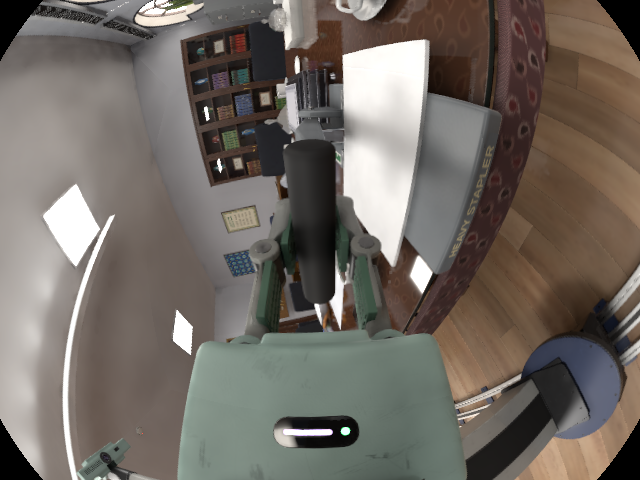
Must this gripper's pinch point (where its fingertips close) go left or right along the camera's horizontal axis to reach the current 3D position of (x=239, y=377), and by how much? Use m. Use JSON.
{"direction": "left", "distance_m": 0.018}

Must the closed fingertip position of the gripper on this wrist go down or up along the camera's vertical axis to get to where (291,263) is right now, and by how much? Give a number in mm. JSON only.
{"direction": "down", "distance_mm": 21}

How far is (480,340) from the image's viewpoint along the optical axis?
93.6 centimetres

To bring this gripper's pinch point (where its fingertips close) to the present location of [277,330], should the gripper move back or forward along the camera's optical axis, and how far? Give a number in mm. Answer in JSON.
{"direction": "back", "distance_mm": 45}

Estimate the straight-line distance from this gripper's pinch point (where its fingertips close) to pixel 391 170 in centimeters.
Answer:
14.4

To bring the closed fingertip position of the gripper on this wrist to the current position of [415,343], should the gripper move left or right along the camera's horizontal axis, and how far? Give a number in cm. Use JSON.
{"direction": "right", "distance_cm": 2.9}

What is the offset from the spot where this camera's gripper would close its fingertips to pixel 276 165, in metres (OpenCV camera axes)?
(-0.388, -0.661, 1.749)

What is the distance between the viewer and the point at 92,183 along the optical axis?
146.8 cm

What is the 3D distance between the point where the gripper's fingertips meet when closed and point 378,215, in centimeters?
17.6

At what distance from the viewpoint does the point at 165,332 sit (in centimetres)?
254.3

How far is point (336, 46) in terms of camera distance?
0.325m

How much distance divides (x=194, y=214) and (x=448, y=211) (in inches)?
186.04

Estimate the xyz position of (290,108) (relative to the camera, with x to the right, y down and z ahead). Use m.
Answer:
(-0.078, -0.348, 0.511)

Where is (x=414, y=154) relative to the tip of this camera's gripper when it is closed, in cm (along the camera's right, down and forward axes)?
(9.1, -7.1, 4.7)

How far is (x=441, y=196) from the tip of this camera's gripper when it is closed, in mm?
116

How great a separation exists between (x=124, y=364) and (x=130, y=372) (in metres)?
0.127

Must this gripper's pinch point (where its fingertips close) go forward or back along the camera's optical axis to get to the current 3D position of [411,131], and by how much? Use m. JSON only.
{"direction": "forward", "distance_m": 0.040}

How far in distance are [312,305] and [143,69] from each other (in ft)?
15.527

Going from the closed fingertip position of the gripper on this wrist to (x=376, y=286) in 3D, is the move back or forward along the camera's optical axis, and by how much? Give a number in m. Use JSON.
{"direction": "back", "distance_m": 0.052}

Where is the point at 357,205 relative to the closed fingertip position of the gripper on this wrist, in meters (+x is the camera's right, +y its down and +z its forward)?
(0.065, -0.048, 0.221)
